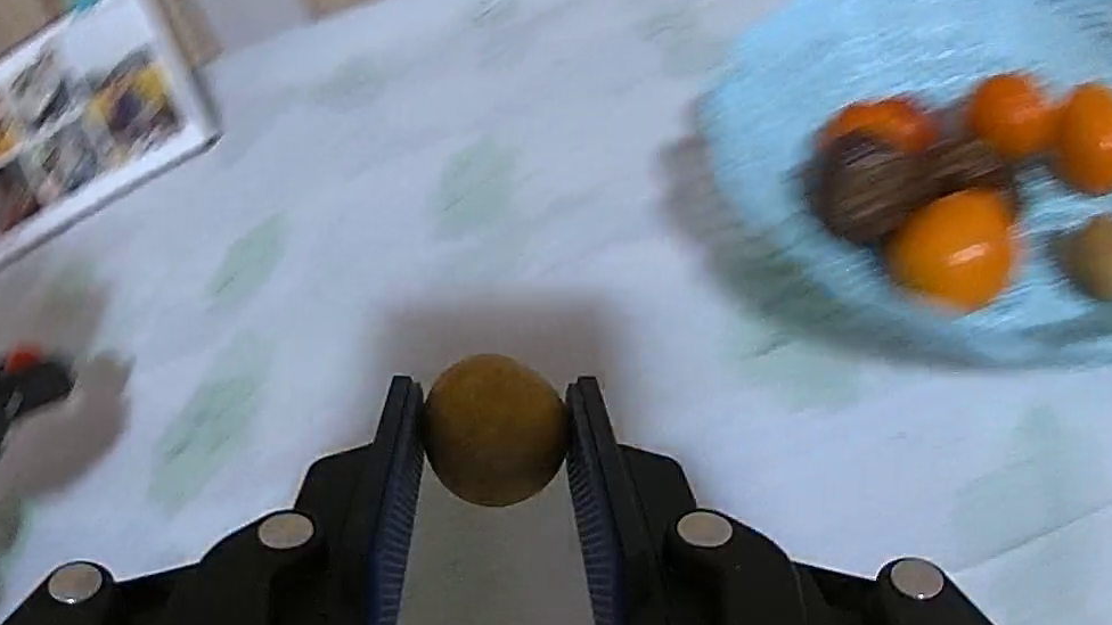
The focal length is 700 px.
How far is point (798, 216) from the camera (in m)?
0.204
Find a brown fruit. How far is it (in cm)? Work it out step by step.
Pixel: (492, 411)
Edges: (495, 355), (495, 506)
Size in pixels = 506 - 355 = 151 px
Actual size: about 2.5 cm
Distance = focal length * actual size / size in pixels = 700 * 2.5 / 151 = 11.6 cm
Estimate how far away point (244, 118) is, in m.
0.502
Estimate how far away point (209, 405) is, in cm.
27.2
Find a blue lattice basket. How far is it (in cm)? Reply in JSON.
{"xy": [897, 31], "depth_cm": 26.0}
